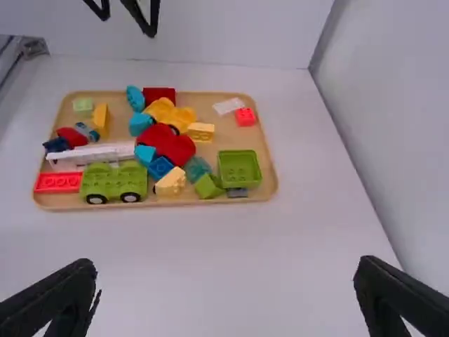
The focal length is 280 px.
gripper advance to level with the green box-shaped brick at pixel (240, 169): 12.9 inches
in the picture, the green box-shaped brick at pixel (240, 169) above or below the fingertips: Above
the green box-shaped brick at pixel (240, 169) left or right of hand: Right
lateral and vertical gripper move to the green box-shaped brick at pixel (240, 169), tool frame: Right by 0.9 inches / down by 4.6 inches
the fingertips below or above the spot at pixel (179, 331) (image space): Above
